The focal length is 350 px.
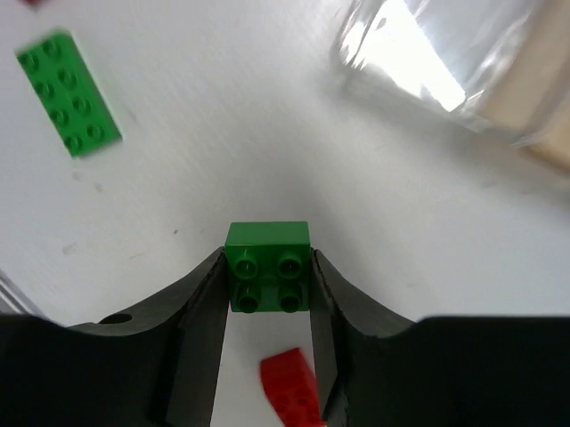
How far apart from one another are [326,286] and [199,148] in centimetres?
14.2

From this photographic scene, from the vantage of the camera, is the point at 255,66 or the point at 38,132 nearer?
the point at 255,66

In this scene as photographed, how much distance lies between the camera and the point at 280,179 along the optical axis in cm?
21.2

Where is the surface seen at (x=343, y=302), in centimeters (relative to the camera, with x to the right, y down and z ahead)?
(1.5, 2.1, 8.9)

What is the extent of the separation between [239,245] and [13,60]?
0.646 ft

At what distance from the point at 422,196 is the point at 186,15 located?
16.9cm

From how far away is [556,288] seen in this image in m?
0.214

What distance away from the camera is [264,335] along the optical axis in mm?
244

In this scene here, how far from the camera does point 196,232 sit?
227 mm

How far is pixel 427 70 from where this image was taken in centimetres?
18.6

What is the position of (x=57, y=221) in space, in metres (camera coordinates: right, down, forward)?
(-0.155, 0.002, 0.235)

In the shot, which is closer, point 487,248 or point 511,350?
point 511,350

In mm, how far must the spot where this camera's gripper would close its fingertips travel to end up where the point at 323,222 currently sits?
75

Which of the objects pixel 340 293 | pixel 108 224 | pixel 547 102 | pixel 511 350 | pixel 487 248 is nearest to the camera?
pixel 511 350

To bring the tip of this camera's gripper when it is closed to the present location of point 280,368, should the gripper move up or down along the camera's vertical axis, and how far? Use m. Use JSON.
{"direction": "down", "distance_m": 0.087}

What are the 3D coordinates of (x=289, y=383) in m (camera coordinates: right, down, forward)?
(0.003, 0.111, 0.234)

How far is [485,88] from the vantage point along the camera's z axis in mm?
185

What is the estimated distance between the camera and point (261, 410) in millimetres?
263

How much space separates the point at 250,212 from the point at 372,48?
11.6cm

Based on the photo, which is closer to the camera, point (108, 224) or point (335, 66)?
point (335, 66)

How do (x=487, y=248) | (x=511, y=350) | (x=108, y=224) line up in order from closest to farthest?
(x=511, y=350)
(x=487, y=248)
(x=108, y=224)

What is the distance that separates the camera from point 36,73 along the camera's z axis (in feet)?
0.653

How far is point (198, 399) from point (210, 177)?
14.8cm

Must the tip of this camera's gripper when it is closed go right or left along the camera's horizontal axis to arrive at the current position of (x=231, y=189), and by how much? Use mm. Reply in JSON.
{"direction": "left", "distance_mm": 27}

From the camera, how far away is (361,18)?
18.3 cm

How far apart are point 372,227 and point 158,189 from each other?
0.136 metres

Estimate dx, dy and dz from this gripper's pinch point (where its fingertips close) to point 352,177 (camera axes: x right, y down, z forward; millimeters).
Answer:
(46, -41, 58)
